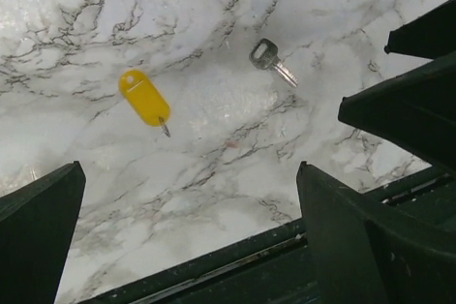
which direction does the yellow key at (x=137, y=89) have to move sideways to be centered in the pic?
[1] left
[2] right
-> 2
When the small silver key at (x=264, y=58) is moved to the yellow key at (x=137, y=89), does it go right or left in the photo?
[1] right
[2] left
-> 2
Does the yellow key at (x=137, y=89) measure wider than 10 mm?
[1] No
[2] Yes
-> 2
